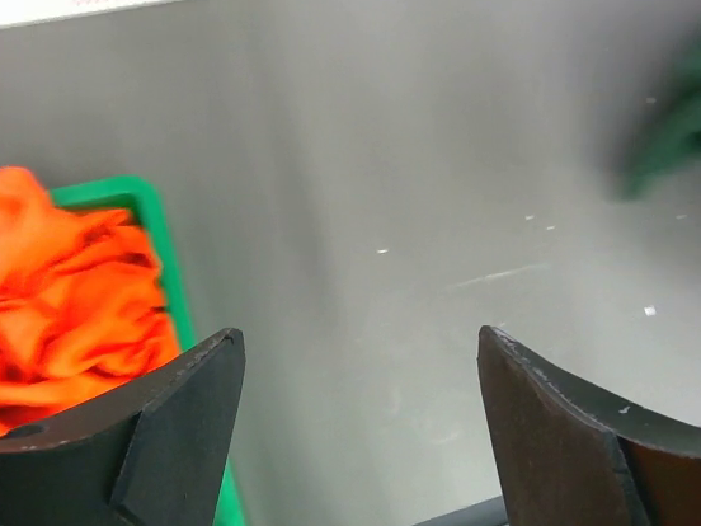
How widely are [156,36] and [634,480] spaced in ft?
1.33

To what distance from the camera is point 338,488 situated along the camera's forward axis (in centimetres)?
39.5

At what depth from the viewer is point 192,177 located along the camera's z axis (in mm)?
375

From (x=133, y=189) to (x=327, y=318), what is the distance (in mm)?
168

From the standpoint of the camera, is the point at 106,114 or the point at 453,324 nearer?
the point at 106,114

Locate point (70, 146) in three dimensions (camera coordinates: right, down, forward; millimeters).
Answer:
(-203, -84, 361)

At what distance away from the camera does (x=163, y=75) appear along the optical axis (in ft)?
1.22

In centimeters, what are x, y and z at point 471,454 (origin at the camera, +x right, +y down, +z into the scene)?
(10.3, 16.2, 41.4)

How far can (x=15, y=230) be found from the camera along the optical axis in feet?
0.91

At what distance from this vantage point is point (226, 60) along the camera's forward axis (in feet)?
1.24

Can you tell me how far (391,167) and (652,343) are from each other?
28.5 cm

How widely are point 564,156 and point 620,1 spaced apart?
0.15 metres

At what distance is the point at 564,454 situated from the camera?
83mm

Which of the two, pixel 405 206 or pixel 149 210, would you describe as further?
pixel 405 206

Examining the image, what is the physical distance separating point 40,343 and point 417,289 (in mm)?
263

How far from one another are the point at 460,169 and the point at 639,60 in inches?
7.66

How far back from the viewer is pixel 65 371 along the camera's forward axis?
0.28m

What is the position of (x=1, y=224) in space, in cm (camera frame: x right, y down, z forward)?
(-19.5, -2.2, 27.7)

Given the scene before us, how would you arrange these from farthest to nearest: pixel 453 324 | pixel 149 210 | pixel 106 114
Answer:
pixel 453 324 → pixel 106 114 → pixel 149 210

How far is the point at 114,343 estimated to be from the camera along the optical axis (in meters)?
0.29

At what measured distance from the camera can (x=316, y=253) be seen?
39.0cm

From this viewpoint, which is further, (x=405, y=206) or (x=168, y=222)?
(x=405, y=206)

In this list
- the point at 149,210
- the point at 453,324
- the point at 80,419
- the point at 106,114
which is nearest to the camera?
the point at 80,419
